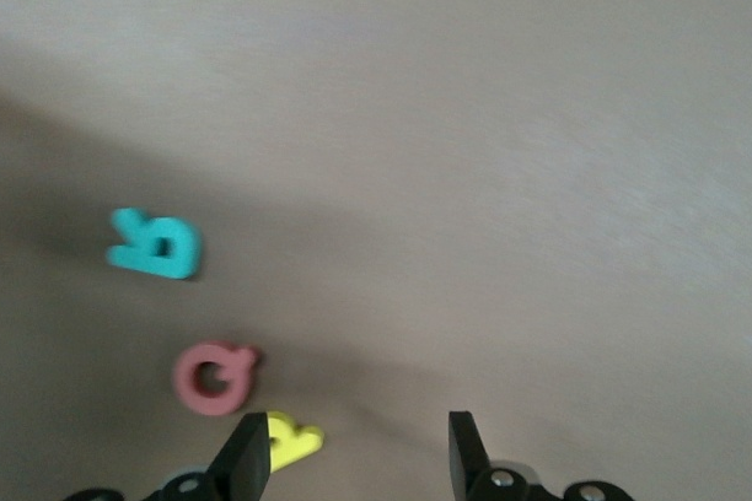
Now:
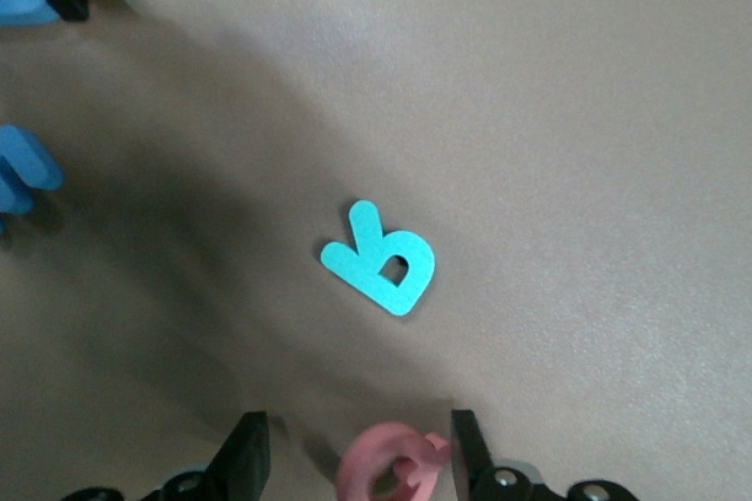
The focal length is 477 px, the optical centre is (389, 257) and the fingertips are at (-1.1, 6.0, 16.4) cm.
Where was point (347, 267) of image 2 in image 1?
[128, 259]
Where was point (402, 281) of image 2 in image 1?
[173, 254]
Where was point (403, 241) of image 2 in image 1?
[162, 226]
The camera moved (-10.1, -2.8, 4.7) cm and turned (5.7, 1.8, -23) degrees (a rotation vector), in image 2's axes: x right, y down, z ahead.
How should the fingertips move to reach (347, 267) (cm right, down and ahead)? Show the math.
Same point in image 1: (128, 259)
Lens distortion: small
Without the rotation = (128, 259) rotated by (-5.7, -1.8, 23) degrees = (121, 199)
Parallax in x = 121 - 347 = -226 px
Pixels from centre = 121 - 389 = -268 px
Depth = (focal length * move right - pixels from centre * move ahead) / parallax = (477 * (-10.1) - (-268) * 4.7) / (-226) = (-4817.7 - (-1259.6)) / (-226) = -3558.1 / (-226) = 15.7 cm
Right of the camera = (x - centre x) * depth / focal length = (347 - 389) * 15.7 / 477 = -1.4 cm
Down from the camera = (y - centre y) * depth / focal length = (267 - 257) * 15.7 / 477 = 0.3 cm
Offset = (right, down, depth) - fingertips = (-1.4, 0.3, 15.7) - (-1.1, 6.0, 16.4) = (-0.3, -5.7, -0.7) cm
Between the fingers? no
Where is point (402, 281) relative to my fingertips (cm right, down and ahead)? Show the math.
Same point in image 1: (173, 254)
Lens distortion: small
Without the rotation = (173, 254) rotated by (-5.7, -1.8, 23) degrees = (165, 212)
Parallax in x = 165 - 402 = -237 px
Pixels from centre = 165 - 389 = -224 px
Depth = (focal length * move right - pixels from centre * move ahead) / parallax = (477 * (-10.1) - (-224) * 4.7) / (-237) = (-4817.7 - (-1052.8)) / (-237) = -3764.9 / (-237) = 15.9 cm
Right of the camera = (x - centre x) * depth / focal length = (402 - 389) * 15.9 / 477 = 0.4 cm
Down from the camera = (y - centre y) * depth / focal length = (281 - 257) * 15.9 / 477 = 0.8 cm
Offset = (right, down, depth) - fingertips = (0.4, 0.8, 15.9) - (-1.1, 6.0, 16.4) = (1.5, -5.2, -0.5) cm
Between the fingers? no
